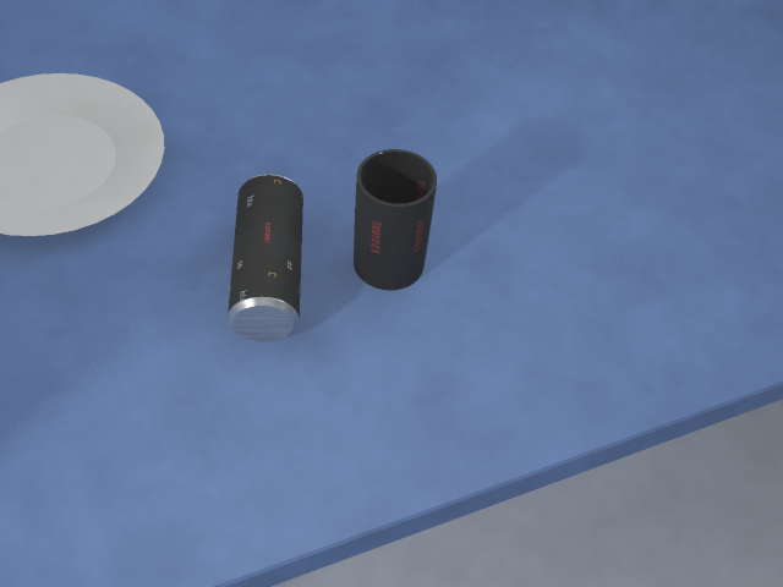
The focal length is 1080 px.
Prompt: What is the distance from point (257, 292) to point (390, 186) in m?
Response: 0.144

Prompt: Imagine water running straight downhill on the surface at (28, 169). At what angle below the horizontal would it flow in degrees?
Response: 0

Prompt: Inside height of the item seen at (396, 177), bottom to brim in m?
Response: 0.090

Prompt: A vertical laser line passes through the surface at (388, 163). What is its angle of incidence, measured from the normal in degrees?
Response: 90

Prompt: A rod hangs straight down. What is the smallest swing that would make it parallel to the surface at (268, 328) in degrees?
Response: 0

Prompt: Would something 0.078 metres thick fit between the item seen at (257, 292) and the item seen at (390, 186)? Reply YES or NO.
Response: NO

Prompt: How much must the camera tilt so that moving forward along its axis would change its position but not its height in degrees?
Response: 51

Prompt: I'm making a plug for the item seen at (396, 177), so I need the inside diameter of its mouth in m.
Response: 0.054

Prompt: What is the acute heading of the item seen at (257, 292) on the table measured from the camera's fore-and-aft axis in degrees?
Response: 6

